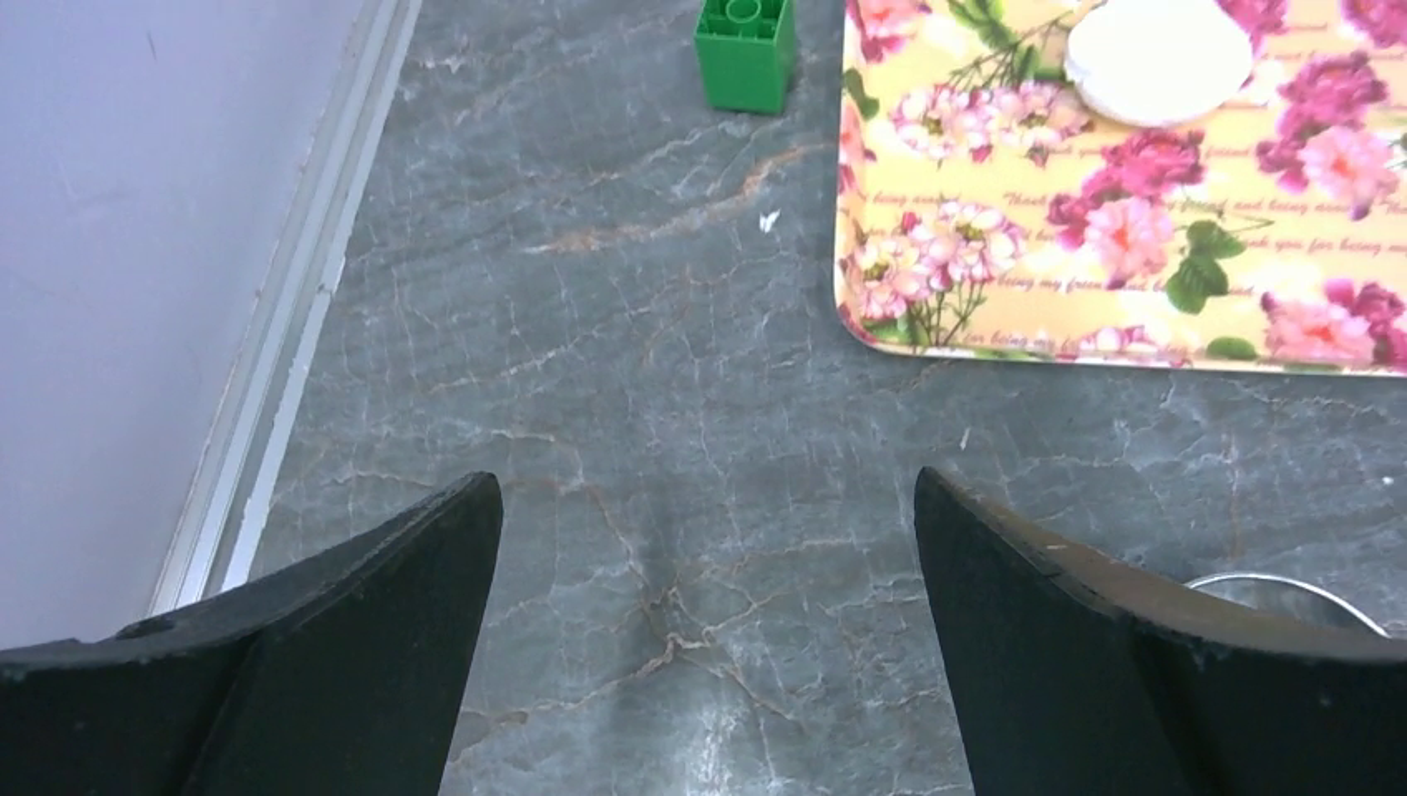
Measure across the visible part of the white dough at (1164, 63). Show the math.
Physical size ≈ 6.4 cm
Endpoints: (1066, 63), (1253, 63)
Size in pixels = 1253 − 1066 = 187 px
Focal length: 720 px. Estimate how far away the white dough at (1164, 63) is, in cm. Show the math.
Depth = focal length × physical size ÷ size in pixels = 720 × 6.4 ÷ 187 = 24.6 cm
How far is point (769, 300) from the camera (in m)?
0.274
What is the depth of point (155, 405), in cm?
29.7
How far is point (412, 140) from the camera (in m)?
0.325
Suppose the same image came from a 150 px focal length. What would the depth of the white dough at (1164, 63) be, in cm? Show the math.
Depth = focal length × physical size ÷ size in pixels = 150 × 6.4 ÷ 187 = 5.1 cm
